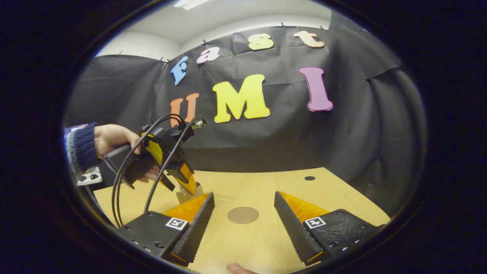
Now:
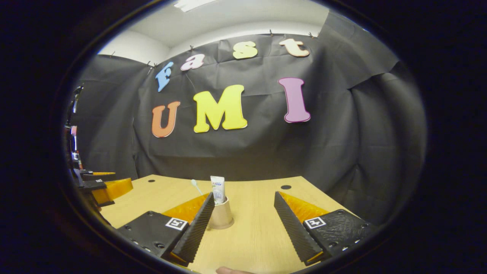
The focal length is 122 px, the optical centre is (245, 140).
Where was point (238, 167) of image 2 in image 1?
[261, 157]
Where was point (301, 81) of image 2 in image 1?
[321, 70]
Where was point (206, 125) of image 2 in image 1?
[227, 115]
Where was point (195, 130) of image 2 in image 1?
[216, 120]
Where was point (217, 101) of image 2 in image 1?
[237, 91]
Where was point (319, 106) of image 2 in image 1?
[340, 96]
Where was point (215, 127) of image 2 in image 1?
[237, 116]
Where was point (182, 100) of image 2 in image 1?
[200, 91]
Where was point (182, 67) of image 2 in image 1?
[197, 61]
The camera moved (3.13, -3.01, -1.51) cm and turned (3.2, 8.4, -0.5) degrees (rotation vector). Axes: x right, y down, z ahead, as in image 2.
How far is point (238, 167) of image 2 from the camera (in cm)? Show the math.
In image 1: (261, 157)
Lens distortion: small
Without the rotation = (261, 157) rotated by (-3.2, -8.4, 0.5) degrees = (243, 164)
Disparity in x = 243 - 238 = 5 px, too small to triangulate
Depth by eye ≈ 73.4 cm
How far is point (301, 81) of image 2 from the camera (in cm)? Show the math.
In image 1: (321, 70)
Lens distortion: too large to triangulate
Depth by eye ≈ 58.3 cm
